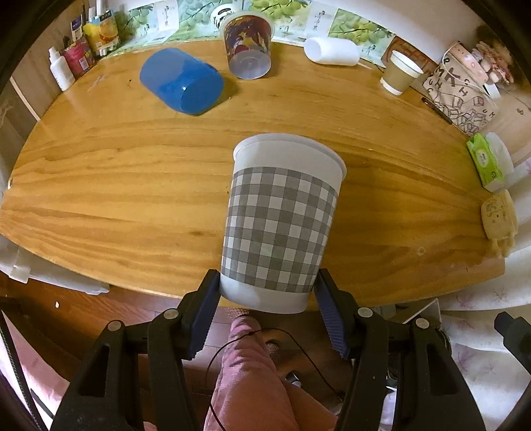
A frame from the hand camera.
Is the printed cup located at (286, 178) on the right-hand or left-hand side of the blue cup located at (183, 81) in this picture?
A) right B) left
A
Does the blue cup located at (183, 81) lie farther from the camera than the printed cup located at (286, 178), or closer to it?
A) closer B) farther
B
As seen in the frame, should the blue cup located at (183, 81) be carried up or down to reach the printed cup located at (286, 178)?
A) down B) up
A
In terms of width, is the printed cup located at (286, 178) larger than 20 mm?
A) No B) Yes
B
